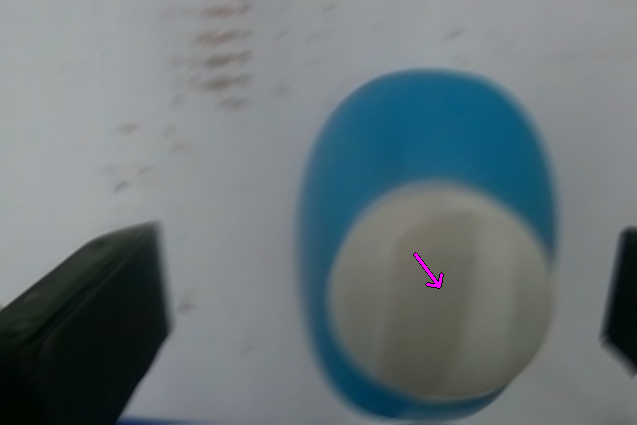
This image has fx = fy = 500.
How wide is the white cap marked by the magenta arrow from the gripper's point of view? 3.1 cm
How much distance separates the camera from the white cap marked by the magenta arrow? 6.6 cm
